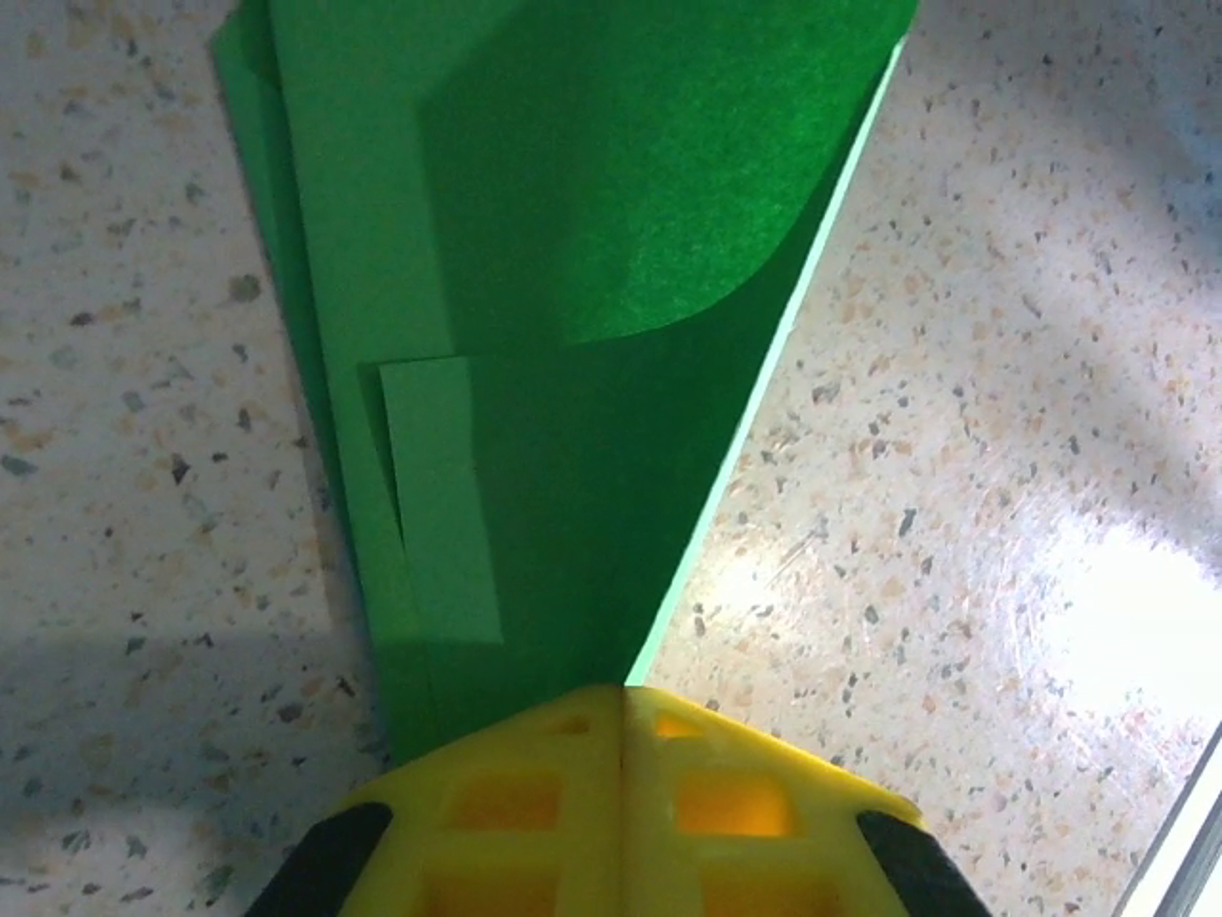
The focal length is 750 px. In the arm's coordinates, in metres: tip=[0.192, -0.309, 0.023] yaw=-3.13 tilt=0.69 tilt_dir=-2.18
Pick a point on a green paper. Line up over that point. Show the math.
Green paper: at (566, 201)
Going straight down, the gripper lands at: (578, 704)
Gap right in the picture: about -0.005 m
Gap up in the picture: about 0.070 m
Picture right, in the arm's axes = (cos(yaw), sin(yaw)) = (cos(-3.13), sin(-3.13)) = (-1.000, -0.012)
Picture up, in the arm's axes = (-sin(yaw), cos(yaw)) = (0.012, -1.000)
Move = gap right * picture right + gap up * picture up = -0.005 * (-1.000, -0.012) + 0.070 * (0.012, -1.000) = (0.006, -0.070) m
New position = tip + move = (0.192, -0.309) + (0.006, -0.070) = (0.198, -0.379) m
Length of the move = sqrt(0.006^2 + (-0.070)^2) = 0.070 m
Lined up to begin with (within 0.02 m)? 0.070 >= 0.02, so no
